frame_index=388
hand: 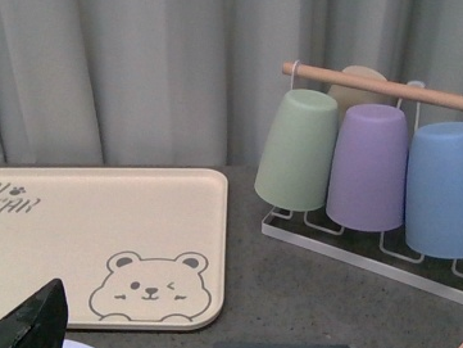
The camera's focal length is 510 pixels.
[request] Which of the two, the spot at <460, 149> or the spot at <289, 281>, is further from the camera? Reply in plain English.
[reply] the spot at <289, 281>
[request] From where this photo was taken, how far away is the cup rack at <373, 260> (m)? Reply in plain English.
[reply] Roughly 0.518 m from the viewpoint.
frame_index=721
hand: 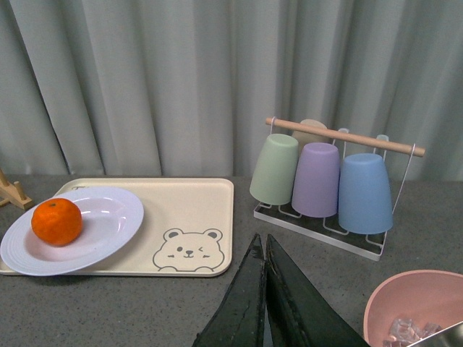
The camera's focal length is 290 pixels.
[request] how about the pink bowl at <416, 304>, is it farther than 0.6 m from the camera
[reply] no
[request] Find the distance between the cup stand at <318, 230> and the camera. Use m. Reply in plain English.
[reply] 0.509 m.
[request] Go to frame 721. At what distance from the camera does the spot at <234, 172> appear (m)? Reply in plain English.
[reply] I'd estimate 0.707 m.
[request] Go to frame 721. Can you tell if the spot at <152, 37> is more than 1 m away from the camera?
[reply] no
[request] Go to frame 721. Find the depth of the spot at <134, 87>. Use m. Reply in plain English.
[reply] It's 0.576 m away.
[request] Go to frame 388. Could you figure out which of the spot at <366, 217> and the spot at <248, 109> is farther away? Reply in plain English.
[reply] Probably the spot at <248, 109>.
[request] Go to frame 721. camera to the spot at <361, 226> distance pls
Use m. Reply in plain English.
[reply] It's roughly 0.420 m from the lens.
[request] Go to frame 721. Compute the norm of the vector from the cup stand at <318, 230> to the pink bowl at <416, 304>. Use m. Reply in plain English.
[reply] approx 0.199 m
